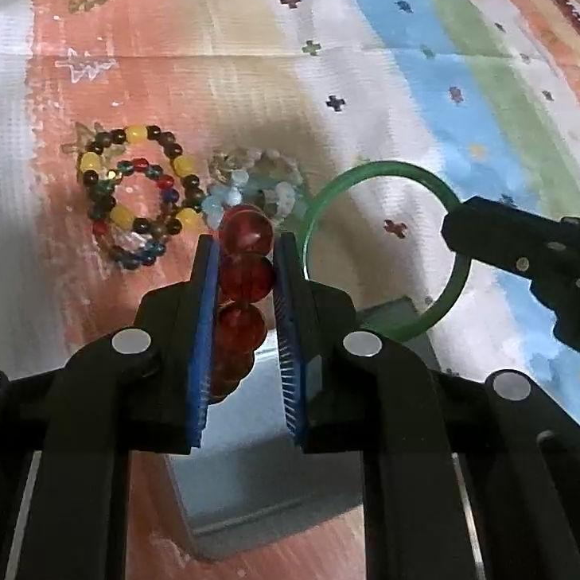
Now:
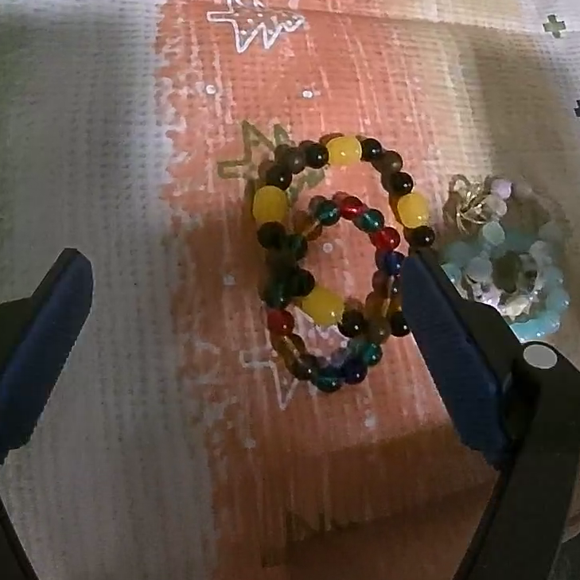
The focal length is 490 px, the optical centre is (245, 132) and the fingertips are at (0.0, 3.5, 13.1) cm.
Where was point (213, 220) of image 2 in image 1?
[60, 176]
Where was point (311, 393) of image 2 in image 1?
[122, 270]
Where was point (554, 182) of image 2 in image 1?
[300, 148]
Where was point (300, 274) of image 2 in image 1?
[108, 201]
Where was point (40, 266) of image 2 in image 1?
out of view
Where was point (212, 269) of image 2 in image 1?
[59, 202]
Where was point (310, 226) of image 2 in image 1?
[117, 176]
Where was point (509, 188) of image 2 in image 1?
[260, 152]
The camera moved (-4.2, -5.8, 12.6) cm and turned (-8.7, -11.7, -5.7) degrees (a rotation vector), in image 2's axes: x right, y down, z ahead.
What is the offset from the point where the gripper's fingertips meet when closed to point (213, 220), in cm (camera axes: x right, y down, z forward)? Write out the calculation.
In image 1: (60, 176)
Lens distortion: small
Corrected for the turn = (60, 176) rotated by (8.7, 11.7, 5.7) degrees = (168, 88)
Shift in y = 88 - 220 = -132 px
Pixels from centre = 88 - 132 = -44 px
Depth = (focal length * move down - pixels from centre * move ahead) / shift = (490 * (-5.8) - (-44) * 12.6) / (-132) = (-2842 - (-554.4)) / (-132) = -2287.6 / (-132) = 17.3 cm
Right of the camera = (x - centre x) * depth / focal length = (213 - 245) * 17.3 / 490 = -1.1 cm
Down from the camera = (y - centre y) * depth / focal length = (220 - 132) * 17.3 / 490 = 3.1 cm
Offset = (right, down, depth) - fingertips = (-1.1, 3.1, 17.3) - (0.0, 3.5, 13.1) = (-1.1, -0.4, 4.2) cm
Between the fingers? no
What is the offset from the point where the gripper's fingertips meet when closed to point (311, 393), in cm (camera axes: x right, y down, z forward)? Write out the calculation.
In image 1: (122, 270)
Lens distortion: too large to triangulate
Depth by eye: about 15.1 cm
Right of the camera: about 2.3 cm
Down from the camera: about 9.0 cm
Offset = (right, down, depth) - fingertips = (2.3, 9.0, 15.1) - (0.0, 3.5, 13.1) = (2.3, 5.5, 2.0) cm
Between the fingers? no
